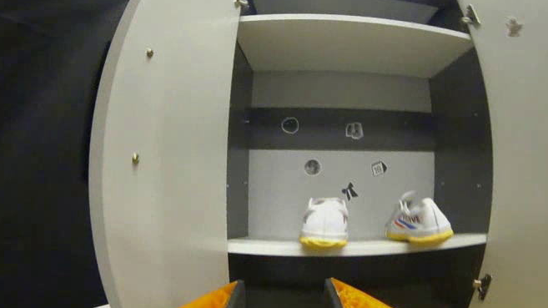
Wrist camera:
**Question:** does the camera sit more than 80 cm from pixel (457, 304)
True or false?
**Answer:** false

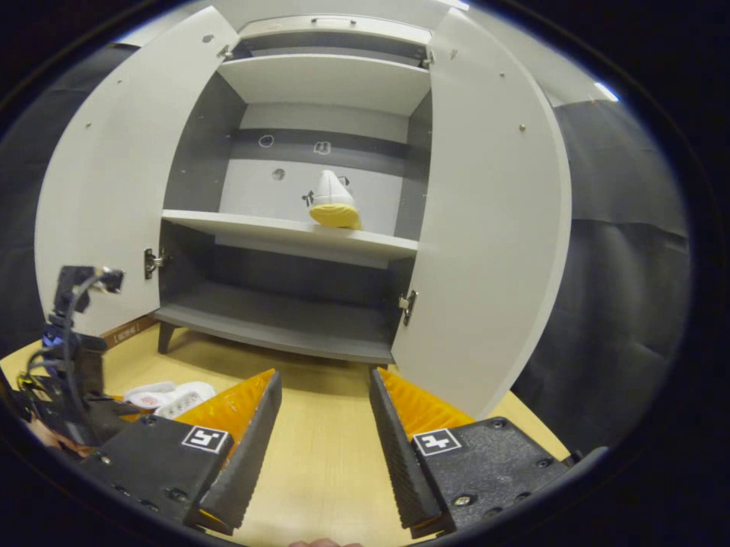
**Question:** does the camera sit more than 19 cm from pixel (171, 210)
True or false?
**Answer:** true

